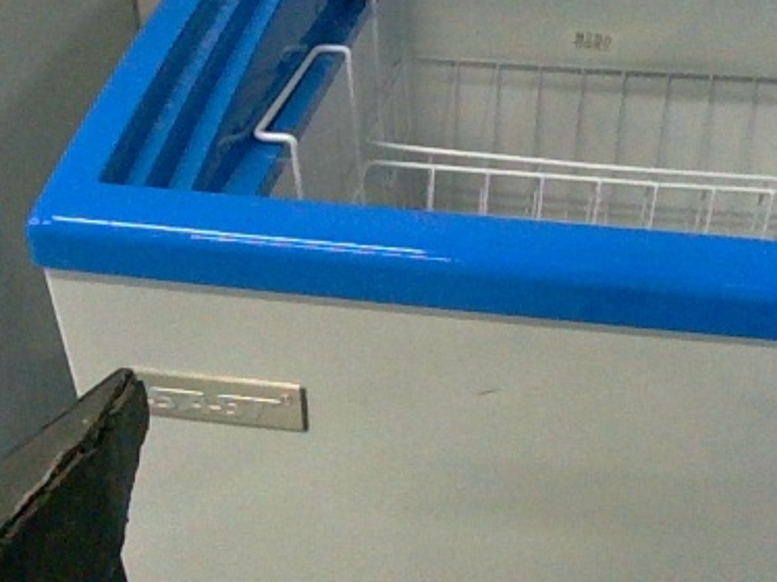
With 26 cm more along my pointing direction, would I still be short of the fridge at [568, 450]? Answer yes or no.

No

by how far is the fridge at [568, 450] above or below the gripper axis in the wrist cam image

Just 15.7 cm down.

Is the fridge at [568, 450] left or right of the robot hand?

Pretty sure it's right.

